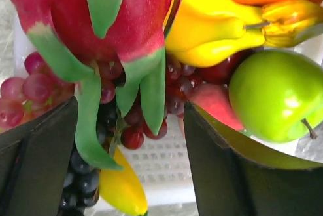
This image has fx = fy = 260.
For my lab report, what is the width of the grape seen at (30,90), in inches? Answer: It's about 0.7 inches across.
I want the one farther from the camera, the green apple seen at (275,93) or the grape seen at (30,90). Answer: The green apple, I'd say.
